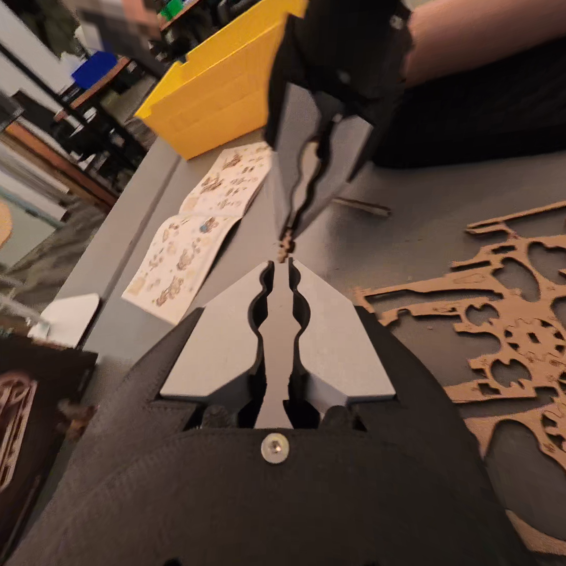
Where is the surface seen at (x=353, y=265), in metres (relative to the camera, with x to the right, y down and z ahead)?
(0.059, -0.015, 0.201)

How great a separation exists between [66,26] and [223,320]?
8.083 metres

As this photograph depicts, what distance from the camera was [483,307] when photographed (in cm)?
14.7

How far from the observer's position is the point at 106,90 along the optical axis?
1.800m

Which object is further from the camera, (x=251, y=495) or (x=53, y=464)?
(x=53, y=464)

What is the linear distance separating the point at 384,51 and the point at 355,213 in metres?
0.111

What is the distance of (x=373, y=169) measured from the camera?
246mm

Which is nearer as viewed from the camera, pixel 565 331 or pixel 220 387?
pixel 220 387

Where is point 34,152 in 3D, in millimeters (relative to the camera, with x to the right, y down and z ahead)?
(-1865, -978, 1781)

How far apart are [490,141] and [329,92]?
0.133m

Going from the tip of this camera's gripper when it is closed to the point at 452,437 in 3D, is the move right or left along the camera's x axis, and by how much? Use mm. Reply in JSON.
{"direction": "right", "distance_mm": 40}

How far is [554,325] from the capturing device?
127 millimetres

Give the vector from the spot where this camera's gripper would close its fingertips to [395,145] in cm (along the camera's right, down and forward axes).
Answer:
(10.7, -11.6, 7.1)

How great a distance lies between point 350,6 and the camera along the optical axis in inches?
5.53

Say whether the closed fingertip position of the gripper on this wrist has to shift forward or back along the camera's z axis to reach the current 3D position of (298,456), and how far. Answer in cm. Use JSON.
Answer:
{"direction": "back", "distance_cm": 10.4}

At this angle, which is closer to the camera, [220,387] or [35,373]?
[220,387]

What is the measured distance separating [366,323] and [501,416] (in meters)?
0.099

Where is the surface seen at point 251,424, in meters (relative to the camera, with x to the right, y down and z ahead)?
(-0.023, 0.102, 0.171)

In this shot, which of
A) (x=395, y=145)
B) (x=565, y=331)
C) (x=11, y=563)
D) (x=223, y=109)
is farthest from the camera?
(x=223, y=109)

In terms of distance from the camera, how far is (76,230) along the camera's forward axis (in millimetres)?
2931

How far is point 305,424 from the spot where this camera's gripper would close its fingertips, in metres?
0.109

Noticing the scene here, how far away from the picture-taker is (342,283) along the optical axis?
0.197m

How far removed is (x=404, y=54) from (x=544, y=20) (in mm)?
142

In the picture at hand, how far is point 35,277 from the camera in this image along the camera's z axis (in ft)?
8.971

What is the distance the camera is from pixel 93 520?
0.135 feet

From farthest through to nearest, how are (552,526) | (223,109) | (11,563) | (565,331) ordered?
1. (223,109)
2. (565,331)
3. (552,526)
4. (11,563)

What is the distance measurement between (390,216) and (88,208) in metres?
4.071
